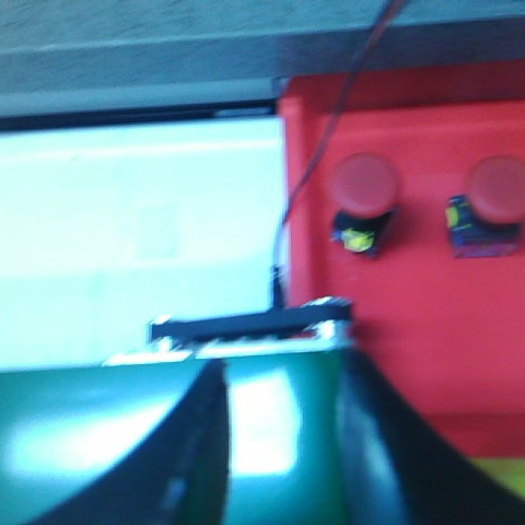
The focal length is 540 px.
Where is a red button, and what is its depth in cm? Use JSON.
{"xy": [502, 186], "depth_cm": 27.9}
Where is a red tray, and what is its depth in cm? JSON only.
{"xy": [510, 349], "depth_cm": 32.5}
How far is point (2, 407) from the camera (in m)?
0.273
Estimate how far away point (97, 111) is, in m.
0.413
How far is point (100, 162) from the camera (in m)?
0.399
